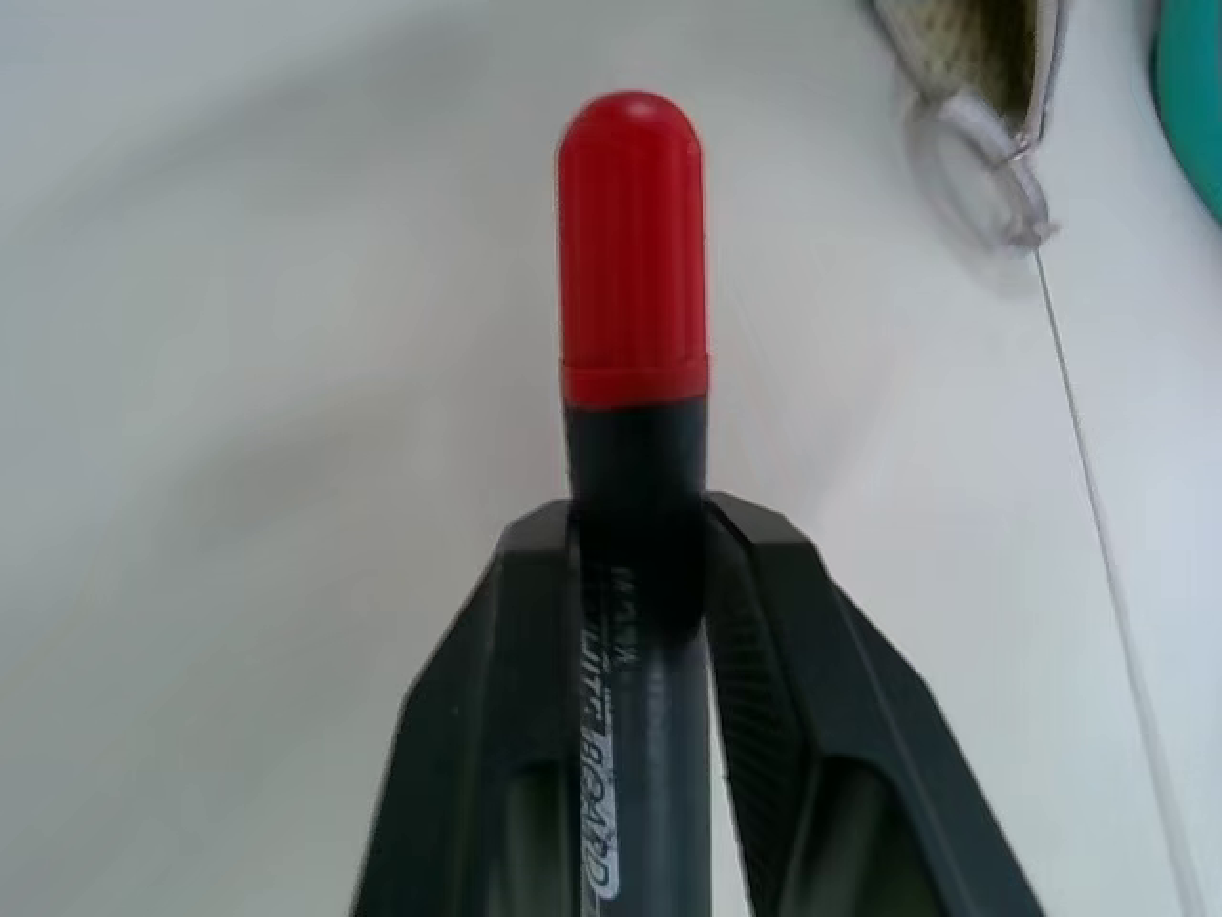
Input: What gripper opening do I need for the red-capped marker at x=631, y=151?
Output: The red-capped marker at x=631, y=151: about 1.6 cm.
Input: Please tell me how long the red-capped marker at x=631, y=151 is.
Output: Maybe 3.3 cm.
